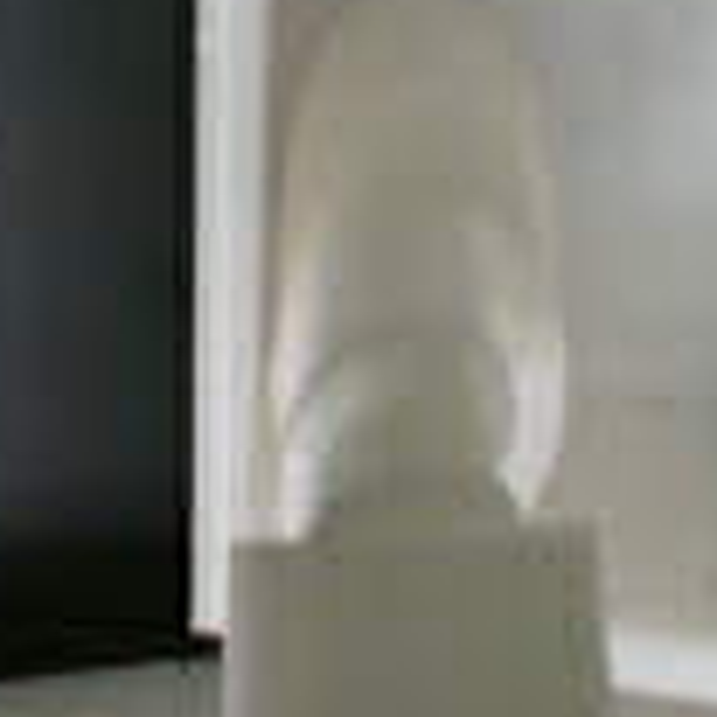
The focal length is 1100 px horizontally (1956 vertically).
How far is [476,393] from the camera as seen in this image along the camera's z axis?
0.298 feet

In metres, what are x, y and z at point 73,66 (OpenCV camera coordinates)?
(-0.036, -0.021, 0.142)

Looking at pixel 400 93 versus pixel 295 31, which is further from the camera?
pixel 295 31

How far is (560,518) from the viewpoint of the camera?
0.148 meters

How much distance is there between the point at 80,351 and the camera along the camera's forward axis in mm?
161

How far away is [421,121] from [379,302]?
0.040 ft

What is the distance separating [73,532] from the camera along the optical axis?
0.578ft

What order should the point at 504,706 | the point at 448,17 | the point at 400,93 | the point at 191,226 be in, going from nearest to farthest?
the point at 504,706 → the point at 400,93 → the point at 448,17 → the point at 191,226

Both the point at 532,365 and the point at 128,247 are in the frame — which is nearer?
the point at 532,365

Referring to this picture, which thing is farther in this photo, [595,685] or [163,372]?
[163,372]

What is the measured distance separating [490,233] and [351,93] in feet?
0.070

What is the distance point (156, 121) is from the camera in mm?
145

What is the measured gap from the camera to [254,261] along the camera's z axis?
13.0 cm

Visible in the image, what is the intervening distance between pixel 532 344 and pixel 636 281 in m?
0.060

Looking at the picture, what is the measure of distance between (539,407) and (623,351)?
63 mm

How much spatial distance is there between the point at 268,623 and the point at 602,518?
7.8 centimetres

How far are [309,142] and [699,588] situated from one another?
6.4cm

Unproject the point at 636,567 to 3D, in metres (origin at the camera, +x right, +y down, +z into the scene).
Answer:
(0.037, 0.016, 0.146)

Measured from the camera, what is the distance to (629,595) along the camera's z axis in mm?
144

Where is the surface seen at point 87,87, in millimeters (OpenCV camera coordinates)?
(-35, -20, 144)

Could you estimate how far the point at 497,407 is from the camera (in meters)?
0.092

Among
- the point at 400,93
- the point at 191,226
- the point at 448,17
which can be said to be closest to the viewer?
the point at 400,93

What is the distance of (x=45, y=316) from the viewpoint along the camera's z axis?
0.159 meters
